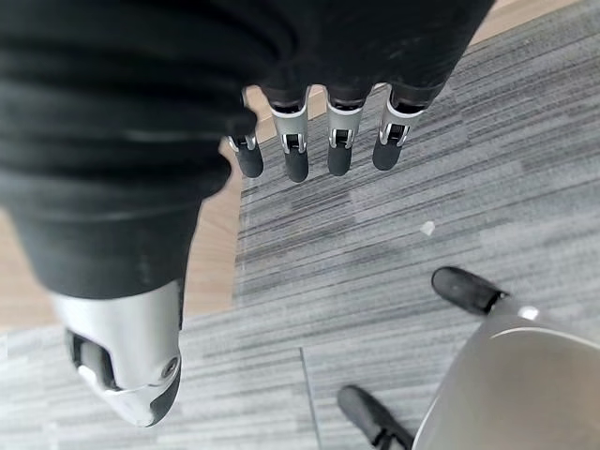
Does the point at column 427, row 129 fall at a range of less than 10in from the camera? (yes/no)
No.
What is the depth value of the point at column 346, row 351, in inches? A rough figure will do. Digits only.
24
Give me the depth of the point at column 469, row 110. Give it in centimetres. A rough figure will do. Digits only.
58
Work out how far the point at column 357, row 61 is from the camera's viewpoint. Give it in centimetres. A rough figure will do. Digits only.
7
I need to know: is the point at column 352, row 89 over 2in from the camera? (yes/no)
Yes.
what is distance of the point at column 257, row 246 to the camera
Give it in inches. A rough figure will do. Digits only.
28
